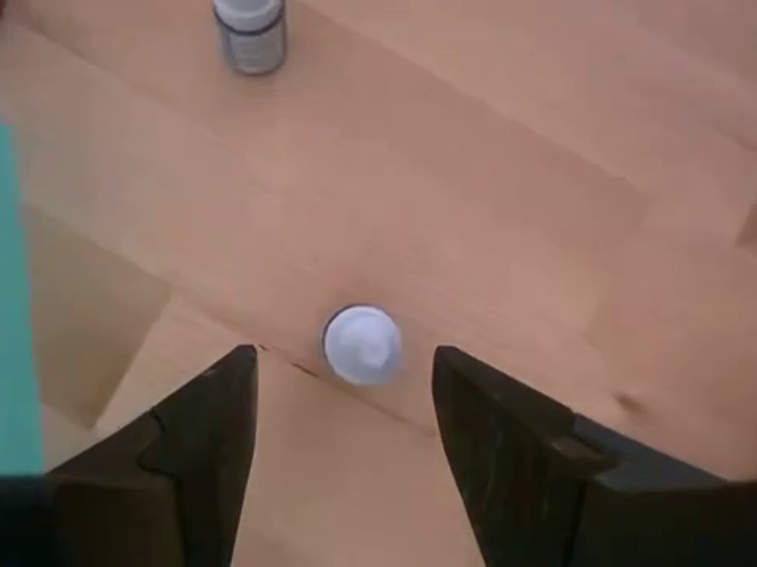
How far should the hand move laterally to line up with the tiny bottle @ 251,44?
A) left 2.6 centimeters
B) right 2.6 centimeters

A

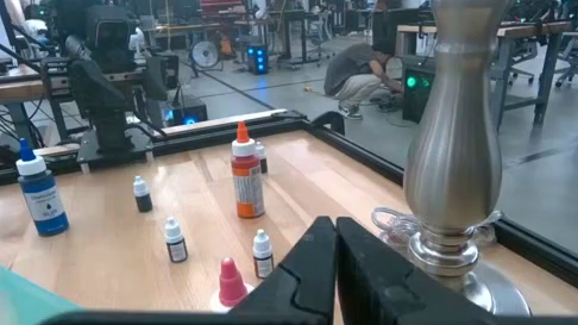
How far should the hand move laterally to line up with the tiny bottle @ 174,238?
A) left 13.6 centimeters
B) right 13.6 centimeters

A

